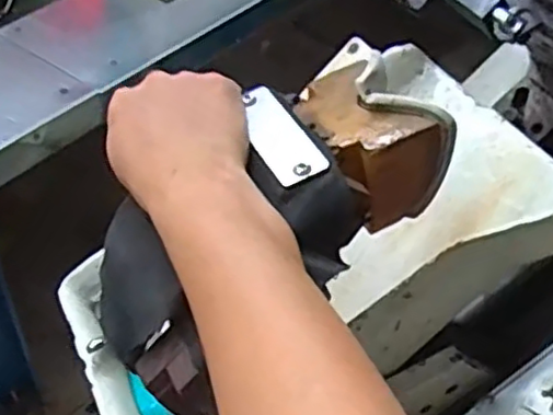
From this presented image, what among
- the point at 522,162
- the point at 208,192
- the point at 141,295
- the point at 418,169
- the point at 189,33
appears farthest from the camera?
the point at 189,33

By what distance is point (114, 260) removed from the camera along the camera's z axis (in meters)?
0.45

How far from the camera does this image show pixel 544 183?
59.3cm

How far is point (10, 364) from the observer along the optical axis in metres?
1.31

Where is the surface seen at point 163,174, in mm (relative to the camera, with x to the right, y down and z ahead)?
(-64, -19, 403)

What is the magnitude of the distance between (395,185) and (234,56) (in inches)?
30.55

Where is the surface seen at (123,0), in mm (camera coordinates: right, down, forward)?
(-230, -309, 1083)

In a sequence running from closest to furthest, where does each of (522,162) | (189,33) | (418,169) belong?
(418,169), (522,162), (189,33)

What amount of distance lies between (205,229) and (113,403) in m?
0.34

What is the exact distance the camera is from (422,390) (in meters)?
0.62

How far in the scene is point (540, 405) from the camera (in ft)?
2.04

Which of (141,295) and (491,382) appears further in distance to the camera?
(491,382)

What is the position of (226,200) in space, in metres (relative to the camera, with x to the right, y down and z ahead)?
(-0.027, -0.003, 0.379)

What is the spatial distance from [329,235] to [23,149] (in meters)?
0.61

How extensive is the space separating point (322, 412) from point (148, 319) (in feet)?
0.55

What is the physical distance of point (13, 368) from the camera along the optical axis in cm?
132.1

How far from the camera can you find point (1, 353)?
4.261 ft

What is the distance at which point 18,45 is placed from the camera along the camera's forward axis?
970 mm

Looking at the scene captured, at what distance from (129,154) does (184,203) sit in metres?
0.07

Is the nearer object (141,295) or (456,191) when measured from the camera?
(141,295)

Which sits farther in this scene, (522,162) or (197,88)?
(522,162)

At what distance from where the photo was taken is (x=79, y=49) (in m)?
0.98

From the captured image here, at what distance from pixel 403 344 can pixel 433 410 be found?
0.306 feet
